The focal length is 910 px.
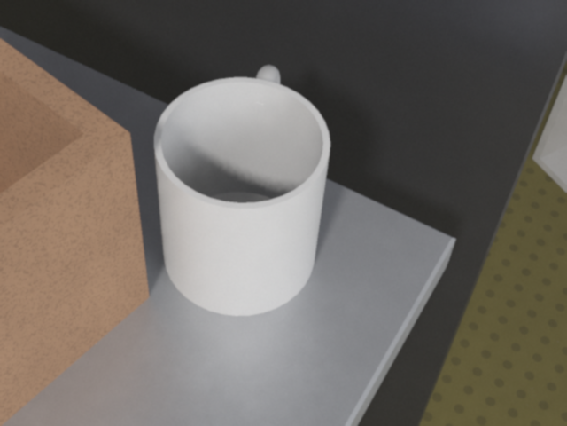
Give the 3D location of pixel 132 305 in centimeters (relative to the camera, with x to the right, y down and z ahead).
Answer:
(-7.3, 4.5, 44.3)

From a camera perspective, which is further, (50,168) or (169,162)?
(169,162)

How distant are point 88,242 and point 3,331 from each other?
0.049 m

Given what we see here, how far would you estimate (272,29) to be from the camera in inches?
22.69

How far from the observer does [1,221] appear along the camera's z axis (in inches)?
12.91

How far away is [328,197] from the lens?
497 mm

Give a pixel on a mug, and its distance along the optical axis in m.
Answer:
(240, 164), 0.473 m

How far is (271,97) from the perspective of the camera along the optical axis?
431 millimetres

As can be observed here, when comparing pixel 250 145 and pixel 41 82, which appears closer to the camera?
pixel 41 82

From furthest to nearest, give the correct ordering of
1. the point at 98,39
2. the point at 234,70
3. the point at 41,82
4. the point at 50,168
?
1. the point at 98,39
2. the point at 234,70
3. the point at 41,82
4. the point at 50,168

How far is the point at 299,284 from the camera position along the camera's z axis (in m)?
0.452

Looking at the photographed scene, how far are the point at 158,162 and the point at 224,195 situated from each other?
9.7 cm

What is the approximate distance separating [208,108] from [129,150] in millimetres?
79

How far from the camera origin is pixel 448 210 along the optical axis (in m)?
0.610

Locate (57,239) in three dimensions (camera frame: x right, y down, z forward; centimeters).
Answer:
(-8.9, 1.0, 35.9)

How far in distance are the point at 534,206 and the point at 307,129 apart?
1328 mm

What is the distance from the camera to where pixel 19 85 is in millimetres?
370

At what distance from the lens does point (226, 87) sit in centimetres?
42.7
